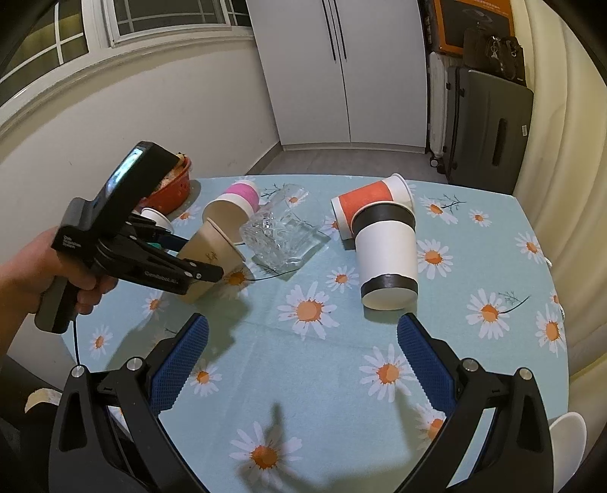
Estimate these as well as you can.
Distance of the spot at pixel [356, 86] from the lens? 109.6 cm, roughly.
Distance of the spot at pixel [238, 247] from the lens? 33.0 cm, roughly.
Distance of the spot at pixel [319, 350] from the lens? 20.7 cm, roughly.
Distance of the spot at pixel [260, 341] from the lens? 22.4 cm, roughly.
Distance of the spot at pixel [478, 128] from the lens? 63.5 cm, roughly.
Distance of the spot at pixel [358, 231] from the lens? 23.7 cm, roughly.
